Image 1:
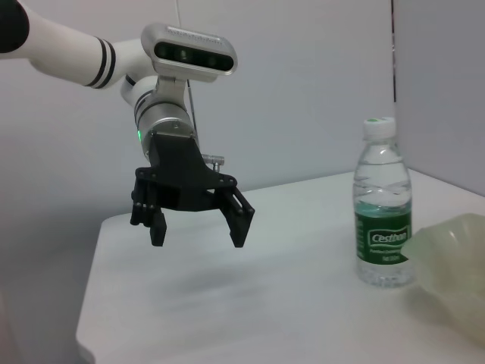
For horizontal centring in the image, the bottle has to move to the left.
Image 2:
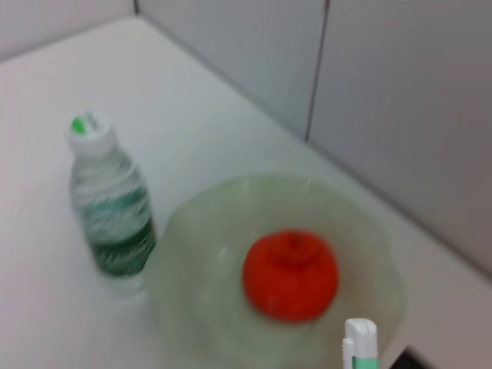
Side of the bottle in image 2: left.
